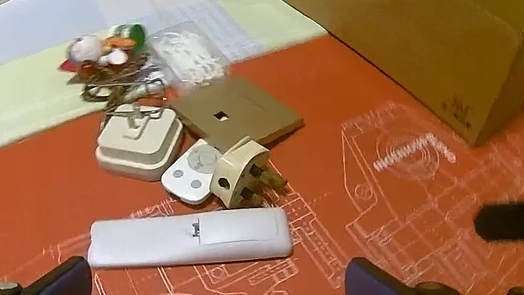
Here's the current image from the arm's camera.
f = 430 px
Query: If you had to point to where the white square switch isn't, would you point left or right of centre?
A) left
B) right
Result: B)
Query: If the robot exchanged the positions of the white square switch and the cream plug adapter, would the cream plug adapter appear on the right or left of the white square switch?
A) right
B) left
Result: B)
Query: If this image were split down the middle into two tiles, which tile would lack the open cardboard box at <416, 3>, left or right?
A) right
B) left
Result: B)
